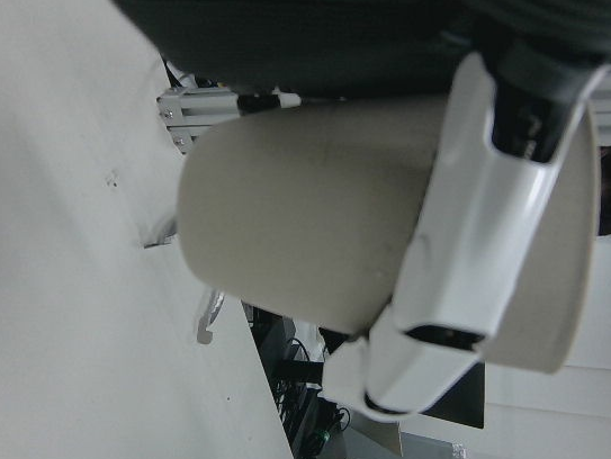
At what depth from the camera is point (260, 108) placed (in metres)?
0.147

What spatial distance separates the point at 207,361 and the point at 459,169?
0.628 metres

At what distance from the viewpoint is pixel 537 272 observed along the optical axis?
95 mm

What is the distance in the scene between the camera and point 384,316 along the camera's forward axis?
3.86 inches

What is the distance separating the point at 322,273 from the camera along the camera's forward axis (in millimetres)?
112

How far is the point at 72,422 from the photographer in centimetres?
44.6

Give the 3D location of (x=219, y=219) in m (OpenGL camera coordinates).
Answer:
(-0.021, 0.002, -0.127)

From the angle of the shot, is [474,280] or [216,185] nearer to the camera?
[474,280]

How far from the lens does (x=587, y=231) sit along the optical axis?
0.092m

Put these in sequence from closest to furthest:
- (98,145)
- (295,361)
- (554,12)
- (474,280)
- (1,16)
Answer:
(554,12), (474,280), (1,16), (98,145), (295,361)

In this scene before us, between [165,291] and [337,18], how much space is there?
1.720 ft

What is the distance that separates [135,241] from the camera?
515 millimetres

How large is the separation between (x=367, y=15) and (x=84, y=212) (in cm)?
42.4

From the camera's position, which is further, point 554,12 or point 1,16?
point 1,16

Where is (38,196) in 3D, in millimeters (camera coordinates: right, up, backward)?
(-204, 25, -403)

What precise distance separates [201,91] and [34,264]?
240 millimetres

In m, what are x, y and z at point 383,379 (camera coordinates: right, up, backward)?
(0.015, -0.029, -0.100)

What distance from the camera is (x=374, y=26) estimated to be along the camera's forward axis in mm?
77

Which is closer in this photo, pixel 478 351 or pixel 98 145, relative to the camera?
pixel 478 351

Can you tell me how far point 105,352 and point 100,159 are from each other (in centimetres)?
17.6

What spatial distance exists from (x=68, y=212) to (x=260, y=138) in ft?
1.176

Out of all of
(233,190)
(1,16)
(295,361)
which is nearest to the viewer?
(233,190)

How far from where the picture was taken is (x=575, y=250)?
9.3cm
